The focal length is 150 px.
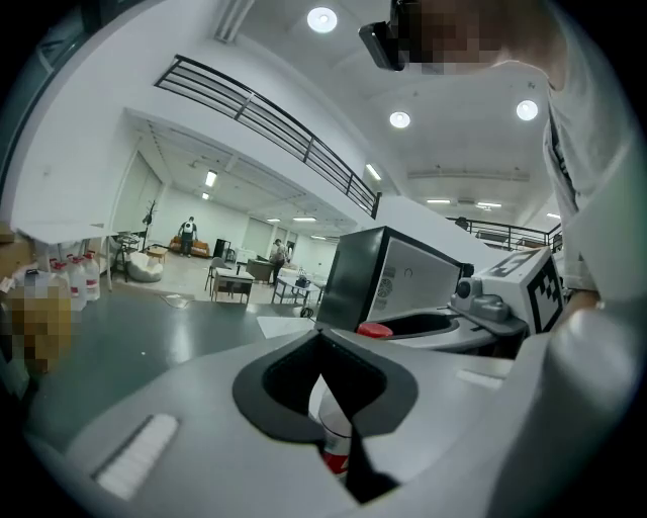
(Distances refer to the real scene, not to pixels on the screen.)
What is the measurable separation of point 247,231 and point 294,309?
478.4cm

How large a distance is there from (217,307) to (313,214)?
4063 mm

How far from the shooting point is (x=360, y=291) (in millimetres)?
408

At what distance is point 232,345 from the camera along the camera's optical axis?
1.355 metres

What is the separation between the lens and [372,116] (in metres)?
3.761

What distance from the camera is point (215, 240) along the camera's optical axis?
19.513ft

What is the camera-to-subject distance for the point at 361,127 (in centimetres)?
379.7

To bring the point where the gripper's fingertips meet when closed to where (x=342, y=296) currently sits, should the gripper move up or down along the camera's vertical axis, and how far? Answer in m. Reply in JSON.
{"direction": "down", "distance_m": 0.090}

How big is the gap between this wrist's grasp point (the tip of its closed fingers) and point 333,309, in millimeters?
470

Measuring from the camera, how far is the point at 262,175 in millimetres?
3051

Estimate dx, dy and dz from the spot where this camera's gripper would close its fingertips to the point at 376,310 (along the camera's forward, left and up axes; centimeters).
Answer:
(51.7, -24.8, -18.8)

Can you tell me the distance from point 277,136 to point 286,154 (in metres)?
0.450

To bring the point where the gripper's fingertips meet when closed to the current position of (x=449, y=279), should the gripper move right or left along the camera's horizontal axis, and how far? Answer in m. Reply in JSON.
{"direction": "right", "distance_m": 0.511}

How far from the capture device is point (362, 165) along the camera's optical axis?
4.475 meters

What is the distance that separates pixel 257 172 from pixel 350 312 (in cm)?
347.8

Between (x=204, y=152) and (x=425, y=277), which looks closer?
(x=425, y=277)

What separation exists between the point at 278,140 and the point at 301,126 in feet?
2.166

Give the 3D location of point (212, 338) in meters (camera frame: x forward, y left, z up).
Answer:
(1.339, 1.131, -0.896)

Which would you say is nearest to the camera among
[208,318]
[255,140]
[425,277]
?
[425,277]

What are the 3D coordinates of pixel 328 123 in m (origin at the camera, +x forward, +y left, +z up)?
(3.227, -0.255, 3.377)

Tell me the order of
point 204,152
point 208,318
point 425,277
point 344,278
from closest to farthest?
point 344,278, point 425,277, point 208,318, point 204,152

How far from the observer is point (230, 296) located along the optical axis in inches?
102.64

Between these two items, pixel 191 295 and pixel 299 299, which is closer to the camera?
pixel 191 295

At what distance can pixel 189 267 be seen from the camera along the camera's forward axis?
403.5 centimetres

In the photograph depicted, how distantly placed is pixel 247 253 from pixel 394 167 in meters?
7.350

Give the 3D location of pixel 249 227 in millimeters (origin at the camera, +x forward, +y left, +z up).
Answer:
(6379, 3039, 1239)

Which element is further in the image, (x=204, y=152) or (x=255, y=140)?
(x=204, y=152)
